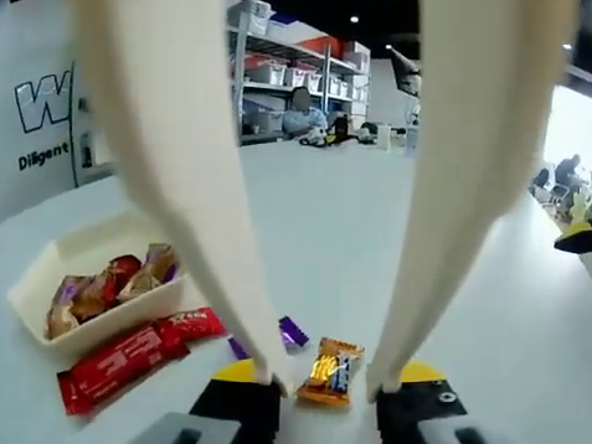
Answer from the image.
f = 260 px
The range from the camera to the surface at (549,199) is 294.1 cm.
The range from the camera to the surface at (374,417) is 9.8 cm.
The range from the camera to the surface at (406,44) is 381.3 cm.
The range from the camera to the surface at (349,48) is 380.6 cm.
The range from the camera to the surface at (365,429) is 9.2 cm.
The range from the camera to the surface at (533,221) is 35.5 cm.
